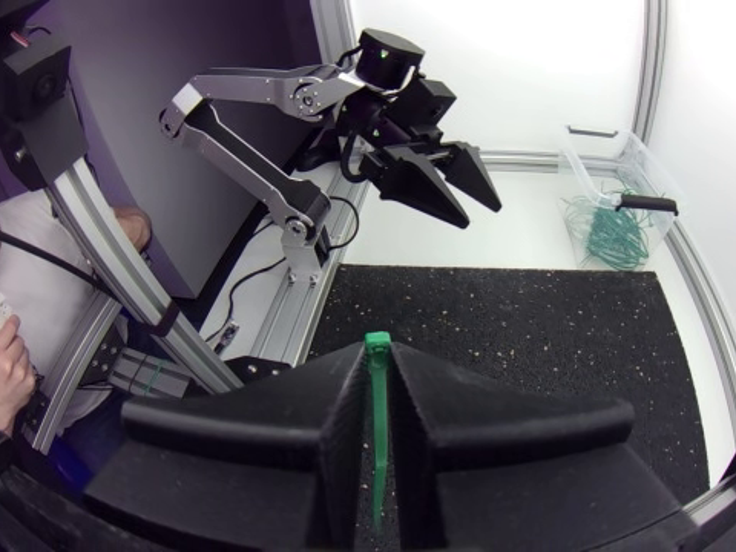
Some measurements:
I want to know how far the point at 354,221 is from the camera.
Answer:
Estimated at 28.1 inches.
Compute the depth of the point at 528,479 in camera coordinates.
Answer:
Close to 1.3 inches.
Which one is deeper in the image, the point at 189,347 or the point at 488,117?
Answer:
The more distant is the point at 488,117.
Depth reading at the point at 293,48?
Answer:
Close to 88.7 inches.
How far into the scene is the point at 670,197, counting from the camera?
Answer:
About 15.5 inches.
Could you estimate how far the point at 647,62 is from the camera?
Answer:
Approximately 18.7 inches.
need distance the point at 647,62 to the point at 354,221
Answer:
Around 30.8 inches.
